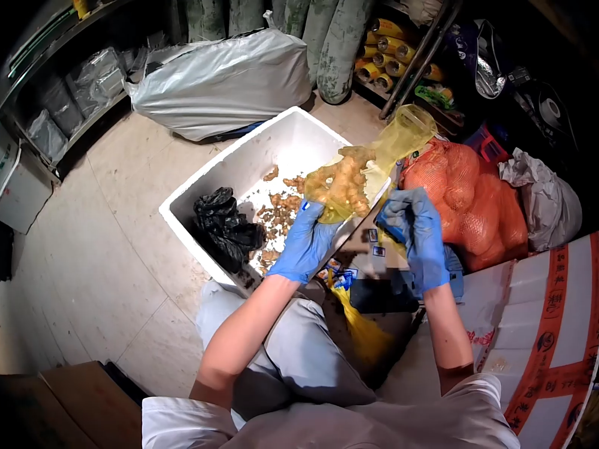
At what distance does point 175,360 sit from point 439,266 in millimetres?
887

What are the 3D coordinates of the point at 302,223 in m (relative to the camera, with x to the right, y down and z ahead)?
(0.004, -0.001, 0.331)

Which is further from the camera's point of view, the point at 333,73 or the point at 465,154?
the point at 333,73

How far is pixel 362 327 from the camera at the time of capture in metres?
0.773

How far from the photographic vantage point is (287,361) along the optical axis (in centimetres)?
35.5

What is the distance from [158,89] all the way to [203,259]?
644 mm

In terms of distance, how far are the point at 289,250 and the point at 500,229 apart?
749 millimetres

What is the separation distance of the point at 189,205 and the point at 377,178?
0.559 m

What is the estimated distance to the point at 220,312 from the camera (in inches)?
13.85

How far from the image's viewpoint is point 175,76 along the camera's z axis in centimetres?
60.0

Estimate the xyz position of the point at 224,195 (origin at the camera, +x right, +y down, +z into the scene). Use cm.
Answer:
(-21.9, -8.5, 64.3)

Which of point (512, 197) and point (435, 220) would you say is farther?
point (512, 197)

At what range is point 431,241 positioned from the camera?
0.833ft

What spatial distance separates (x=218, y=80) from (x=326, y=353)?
2.914 feet

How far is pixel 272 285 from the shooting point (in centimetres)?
33.4

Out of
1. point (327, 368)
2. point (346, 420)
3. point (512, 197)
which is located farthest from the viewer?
point (512, 197)

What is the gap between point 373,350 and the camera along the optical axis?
2.439 feet

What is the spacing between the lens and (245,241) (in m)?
0.773

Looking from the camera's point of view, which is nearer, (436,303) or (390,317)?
(436,303)

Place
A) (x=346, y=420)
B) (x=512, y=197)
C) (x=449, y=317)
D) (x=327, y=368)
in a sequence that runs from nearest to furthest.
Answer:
(x=346, y=420) → (x=449, y=317) → (x=327, y=368) → (x=512, y=197)

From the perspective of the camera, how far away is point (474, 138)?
2.667 feet

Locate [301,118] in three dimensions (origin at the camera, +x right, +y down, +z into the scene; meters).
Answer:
(0.004, -0.398, 0.798)

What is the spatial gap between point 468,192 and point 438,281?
0.536 m
